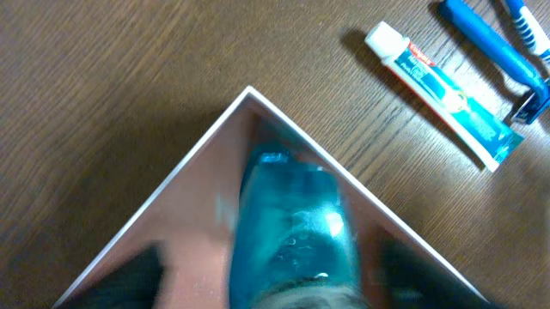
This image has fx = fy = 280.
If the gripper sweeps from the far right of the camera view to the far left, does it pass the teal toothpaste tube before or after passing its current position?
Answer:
before
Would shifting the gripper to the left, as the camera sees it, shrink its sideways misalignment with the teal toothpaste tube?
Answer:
no
